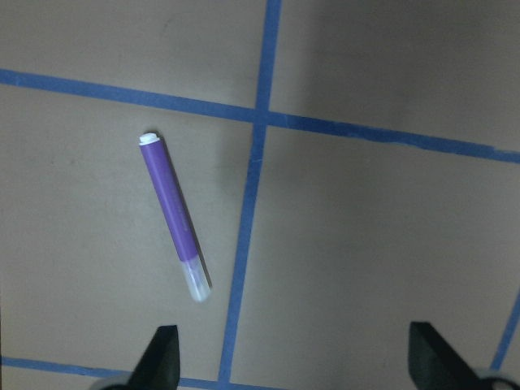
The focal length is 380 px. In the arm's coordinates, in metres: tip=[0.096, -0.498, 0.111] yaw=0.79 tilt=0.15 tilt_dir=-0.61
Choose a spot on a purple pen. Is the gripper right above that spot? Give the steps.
Purple pen: pixel (152, 145)
Spot straight below the gripper: (274, 224)
Error right in the picture ≈ -0.085 m
Error up in the picture ≈ 0.065 m
Picture right, in the arm's axes = (cos(yaw), sin(yaw)) = (cos(0.79), sin(0.79)) = (0.704, 0.710)
Picture up, in the arm's axes = (-sin(yaw), cos(yaw)) = (-0.710, 0.704)
Move = error right * picture right + error up * picture up = -0.085 * (0.704, 0.710) + 0.065 * (-0.710, 0.704) = (-0.106, -0.015) m
Target = tip + move = (0.096, -0.498) + (-0.106, -0.015) = (-0.010, -0.513) m
Length of the move = sqrt((-0.106)^2 + (-0.015)^2) = 0.107 m
Lined up (within 0.02 m)? 0.107 >= 0.02, so no
